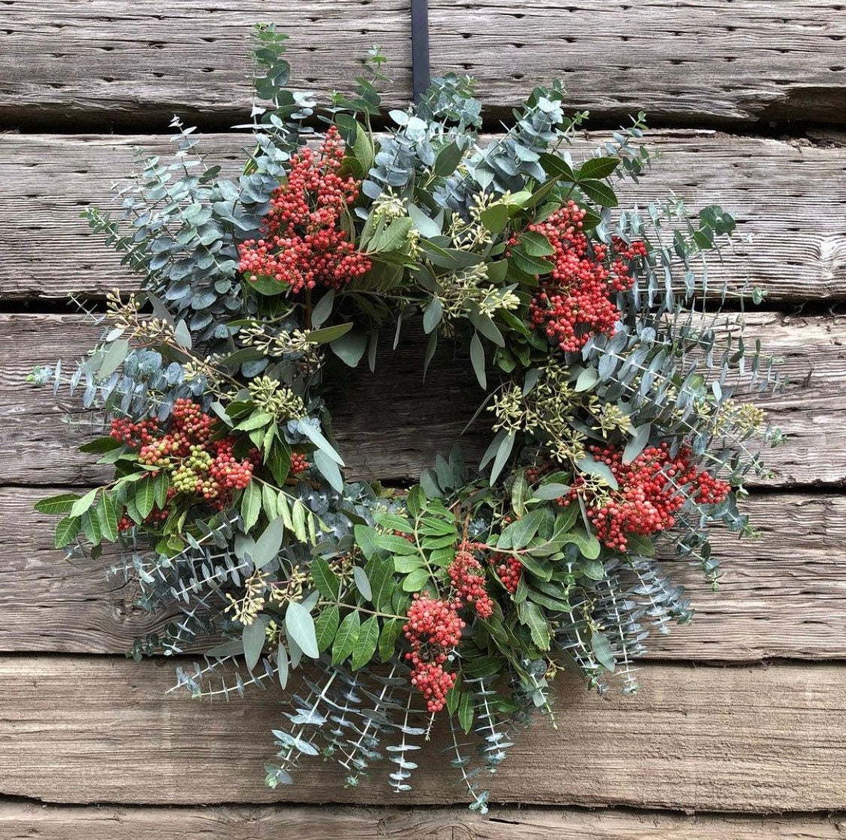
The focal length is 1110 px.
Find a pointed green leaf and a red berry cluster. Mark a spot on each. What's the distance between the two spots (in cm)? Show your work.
Pointed green leaf: at (365, 643), depth ≈ 83.8 cm
Red berry cluster: at (648, 492), depth ≈ 86.2 cm
Offset in the image plane ≈ 24.6 cm
Depth offset = 86.2 − 83.8 = 2.4 cm
Distance = √(offset in the image plane² + depth offset²) = √(24.6² + 2.4²) = 24.7 cm
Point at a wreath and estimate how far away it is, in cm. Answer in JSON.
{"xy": [466, 529], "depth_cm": 88.7}
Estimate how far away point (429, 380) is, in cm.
99.3
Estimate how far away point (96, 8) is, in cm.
100.7
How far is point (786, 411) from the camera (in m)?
1.00
